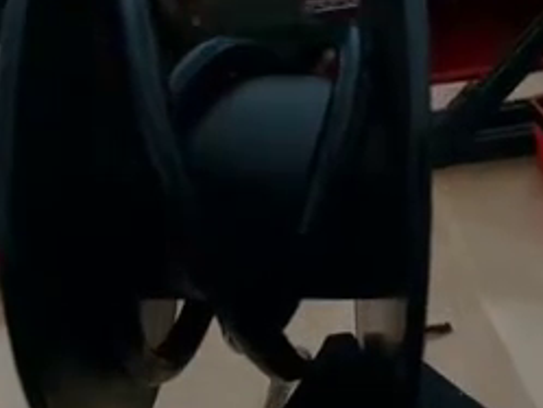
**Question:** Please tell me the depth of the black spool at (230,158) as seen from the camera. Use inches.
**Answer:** Looks like 4.2 inches.

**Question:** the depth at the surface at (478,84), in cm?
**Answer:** About 57.5 centimeters.

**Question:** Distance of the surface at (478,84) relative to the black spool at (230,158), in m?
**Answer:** The distance is about 0.509 meters.

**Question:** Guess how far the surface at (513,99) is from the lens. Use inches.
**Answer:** The depth is 24.7 inches.

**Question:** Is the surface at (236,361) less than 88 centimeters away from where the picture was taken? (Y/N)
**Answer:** Y.

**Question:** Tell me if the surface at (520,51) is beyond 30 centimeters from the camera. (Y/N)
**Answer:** Y.

